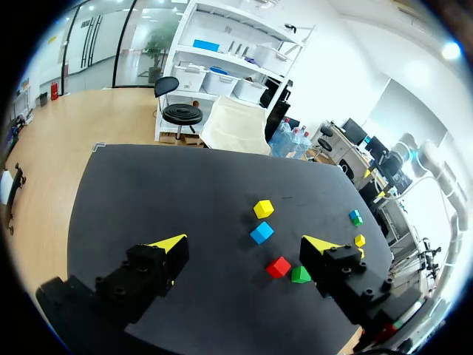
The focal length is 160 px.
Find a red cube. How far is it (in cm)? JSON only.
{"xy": [279, 266], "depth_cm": 25.2}
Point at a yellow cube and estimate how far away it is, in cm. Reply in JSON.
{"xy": [263, 208], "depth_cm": 33.6}
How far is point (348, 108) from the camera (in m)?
2.476
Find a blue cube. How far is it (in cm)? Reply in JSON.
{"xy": [263, 231], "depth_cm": 29.6}
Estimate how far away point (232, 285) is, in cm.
22.5
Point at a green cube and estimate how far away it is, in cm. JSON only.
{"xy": [301, 276], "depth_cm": 25.1}
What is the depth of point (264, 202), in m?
0.349
